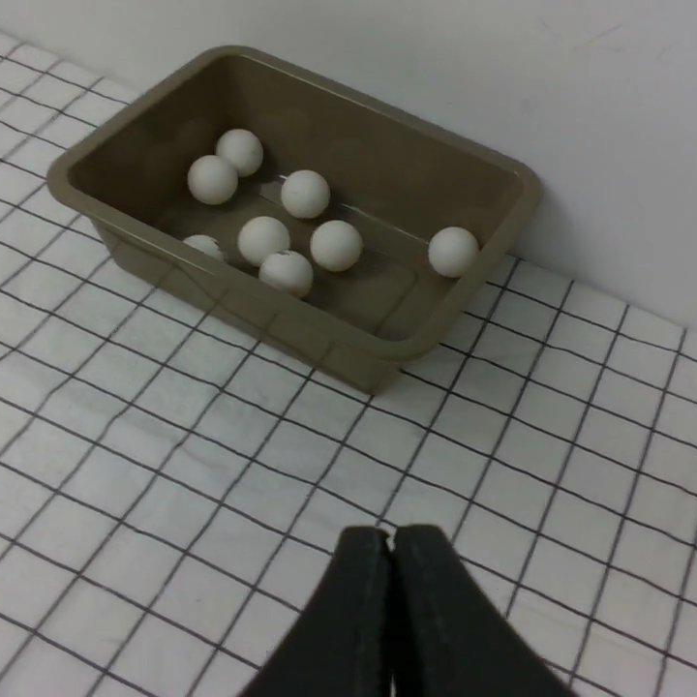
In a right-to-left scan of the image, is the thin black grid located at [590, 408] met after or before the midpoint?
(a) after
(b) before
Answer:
b
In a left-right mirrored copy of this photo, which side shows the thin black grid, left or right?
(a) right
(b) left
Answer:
b
